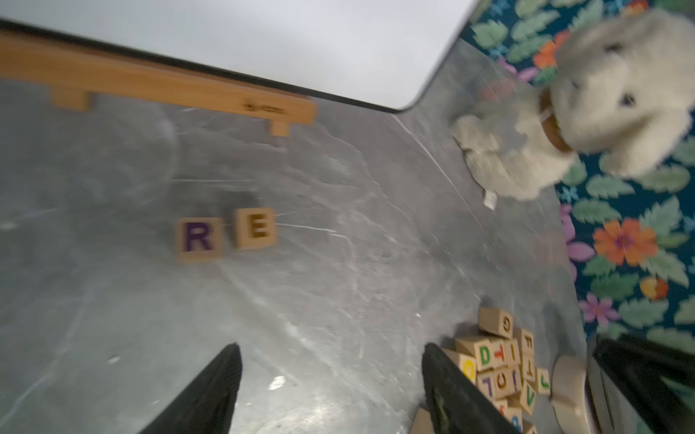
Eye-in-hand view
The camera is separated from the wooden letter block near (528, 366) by 335 millimeters.
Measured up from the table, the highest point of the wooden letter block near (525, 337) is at 31 millimeters.
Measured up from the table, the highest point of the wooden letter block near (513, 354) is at 30 millimeters.
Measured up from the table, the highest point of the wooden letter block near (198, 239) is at 31 millimeters.
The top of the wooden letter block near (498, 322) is 30 millimeters above the table.
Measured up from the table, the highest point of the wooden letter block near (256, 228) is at 30 millimeters.
